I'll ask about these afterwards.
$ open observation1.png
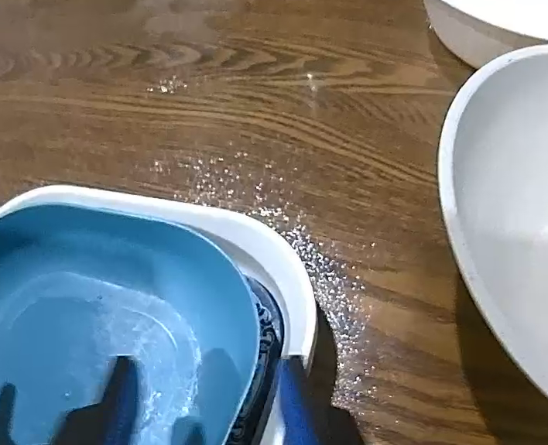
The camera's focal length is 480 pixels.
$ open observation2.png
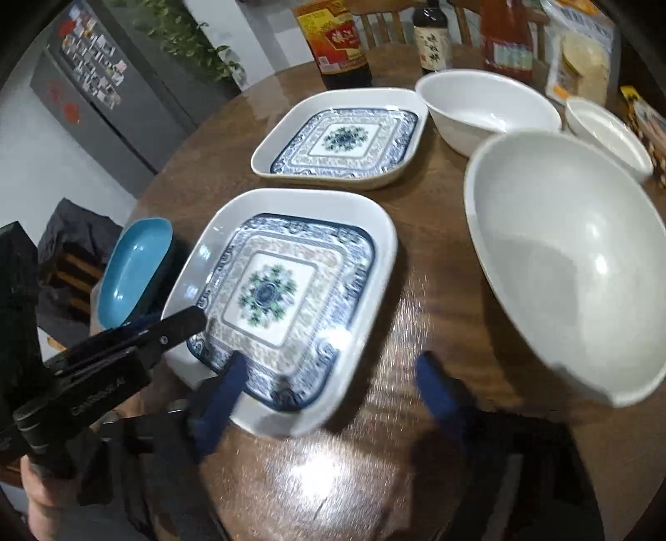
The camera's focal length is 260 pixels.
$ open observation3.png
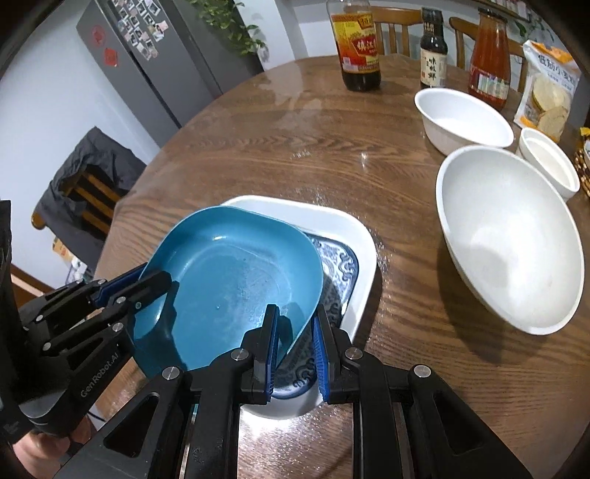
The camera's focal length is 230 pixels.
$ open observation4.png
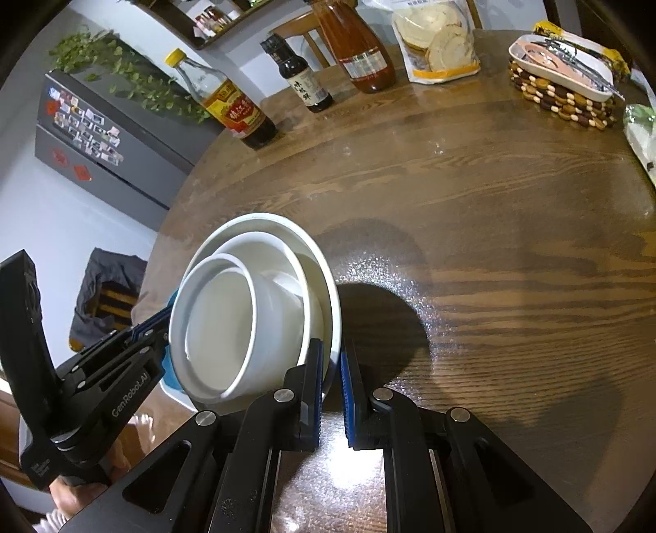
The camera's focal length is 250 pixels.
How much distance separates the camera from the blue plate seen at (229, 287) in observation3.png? approx. 5.9 in
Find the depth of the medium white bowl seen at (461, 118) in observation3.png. approx. 7.2 in
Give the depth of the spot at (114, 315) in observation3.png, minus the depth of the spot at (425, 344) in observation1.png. -2.4 in
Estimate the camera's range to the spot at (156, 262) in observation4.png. approx. 18.6 in
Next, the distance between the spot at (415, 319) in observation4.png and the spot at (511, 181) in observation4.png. approx. 5.8 in
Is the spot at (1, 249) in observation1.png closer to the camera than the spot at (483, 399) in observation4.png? no
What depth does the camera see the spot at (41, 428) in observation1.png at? approx. 5.7 in
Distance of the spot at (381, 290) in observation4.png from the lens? approx. 7.5 in
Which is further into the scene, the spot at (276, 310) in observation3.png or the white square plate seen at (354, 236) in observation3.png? the white square plate seen at (354, 236) in observation3.png
